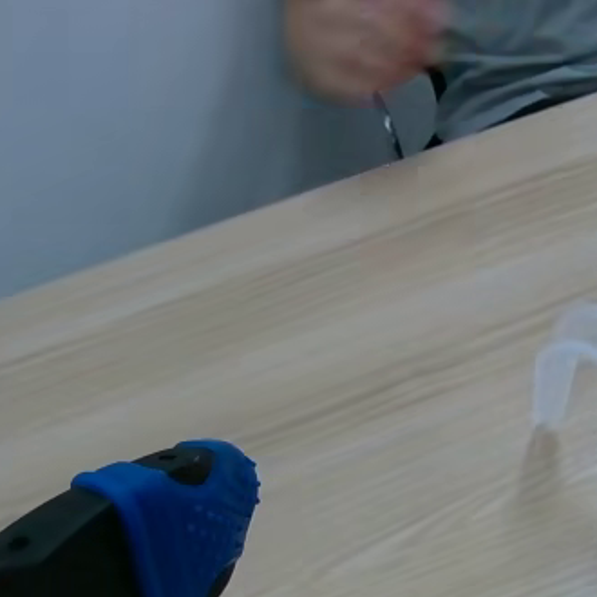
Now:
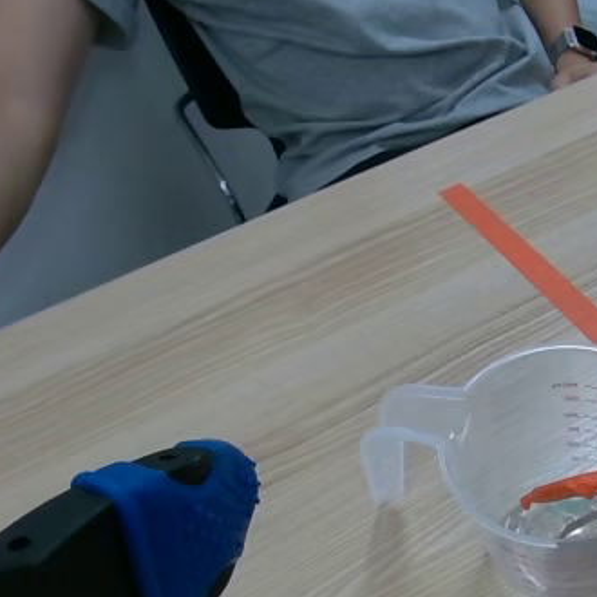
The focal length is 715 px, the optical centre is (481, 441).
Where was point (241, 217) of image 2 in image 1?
[399, 154]
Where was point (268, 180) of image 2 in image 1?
[428, 119]
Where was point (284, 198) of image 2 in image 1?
[442, 138]
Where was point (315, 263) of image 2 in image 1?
[486, 195]
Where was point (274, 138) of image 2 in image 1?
[438, 75]
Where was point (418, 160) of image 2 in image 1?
[595, 103]
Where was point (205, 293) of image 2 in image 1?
[379, 215]
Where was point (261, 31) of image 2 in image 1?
out of view
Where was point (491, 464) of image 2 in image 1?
out of view
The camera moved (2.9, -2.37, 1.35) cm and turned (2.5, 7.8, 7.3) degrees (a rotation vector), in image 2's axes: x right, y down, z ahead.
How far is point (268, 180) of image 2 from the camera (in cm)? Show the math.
Match in image 1: (428, 119)
Lens distortion: small
With the camera's turn undone = (428, 119) rotated by (-2.5, -7.8, -7.3) degrees = (292, 164)
Disparity in x = 292 - 268 = 24 px
Pixels from centre = 292 - 481 = -189 px
Depth = (focal length * move right - pixels from centre * move ahead) / disparity = (715 * 2.9 - (-189) * 1.35) / 24 = (2073.5 - (-255.15)) / 24 = 2328.65 / 24 = 97.0 cm
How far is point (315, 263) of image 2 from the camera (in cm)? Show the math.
Match in image 1: (486, 195)
Lens distortion: small
With the camera's turn undone = (486, 195) rotated by (-2.5, -7.8, -7.3) degrees = (360, 234)
Disparity in x = 360 - 315 = 45 px
Pixels from centre = 360 - 481 = -121 px
Depth = (focal length * move right - pixels from centre * move ahead) / disparity = (715 * 2.9 - (-121) * 1.35) / 45 = (2073.5 - (-163.35)) / 45 = 2236.85 / 45 = 49.7 cm
